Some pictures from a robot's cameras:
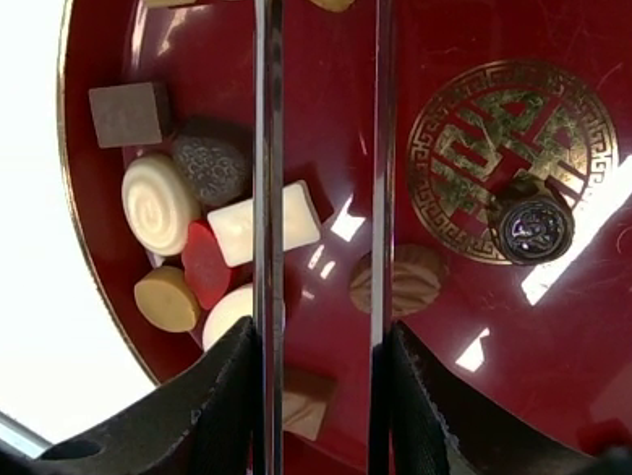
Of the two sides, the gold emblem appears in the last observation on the right.
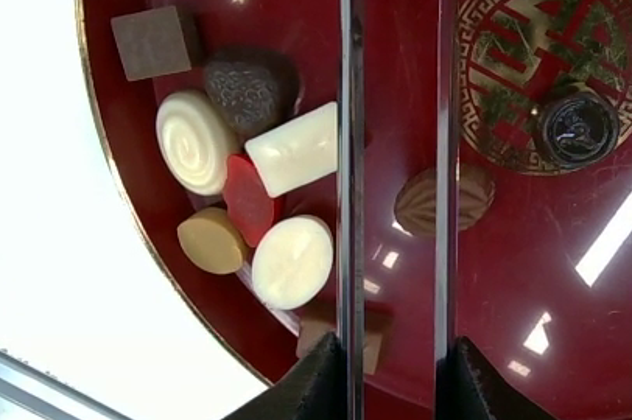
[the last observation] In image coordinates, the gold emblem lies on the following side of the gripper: right.
